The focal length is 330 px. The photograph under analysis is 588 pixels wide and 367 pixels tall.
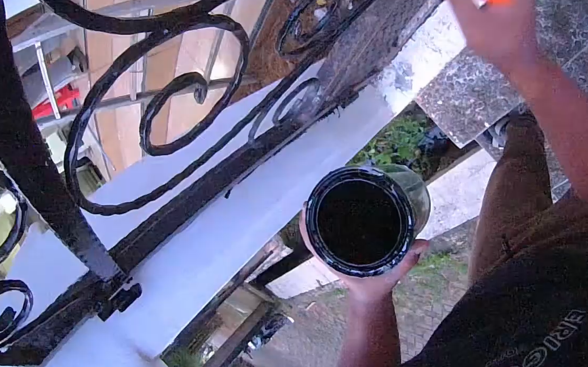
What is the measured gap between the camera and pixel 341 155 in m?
0.917

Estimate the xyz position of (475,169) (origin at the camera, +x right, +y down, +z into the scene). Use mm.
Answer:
(1046, -72, 1676)

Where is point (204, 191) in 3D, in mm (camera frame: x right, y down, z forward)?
(-155, 15, 547)

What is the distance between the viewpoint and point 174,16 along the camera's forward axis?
0.624ft

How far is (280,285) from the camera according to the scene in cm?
459.2

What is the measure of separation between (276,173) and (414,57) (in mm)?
531

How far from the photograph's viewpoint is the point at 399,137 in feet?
7.018

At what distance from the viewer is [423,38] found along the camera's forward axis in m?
0.807

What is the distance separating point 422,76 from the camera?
2.897ft

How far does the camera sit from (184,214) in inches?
21.13

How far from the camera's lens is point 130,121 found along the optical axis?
224.5 centimetres

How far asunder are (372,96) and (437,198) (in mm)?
1225

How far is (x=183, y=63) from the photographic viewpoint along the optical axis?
157.5 centimetres

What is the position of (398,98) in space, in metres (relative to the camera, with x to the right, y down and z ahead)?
(0.329, -0.272, 0.976)

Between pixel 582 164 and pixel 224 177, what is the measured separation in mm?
542
